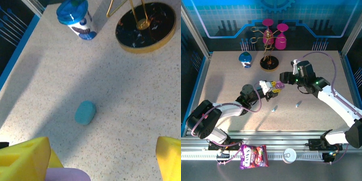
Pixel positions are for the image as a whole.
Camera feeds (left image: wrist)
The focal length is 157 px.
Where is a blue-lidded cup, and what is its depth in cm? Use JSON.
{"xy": [75, 15], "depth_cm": 41.6}
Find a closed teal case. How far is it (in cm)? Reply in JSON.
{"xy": [85, 112], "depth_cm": 36.9}
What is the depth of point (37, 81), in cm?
53.3
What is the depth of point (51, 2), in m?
0.703
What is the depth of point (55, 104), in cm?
45.5
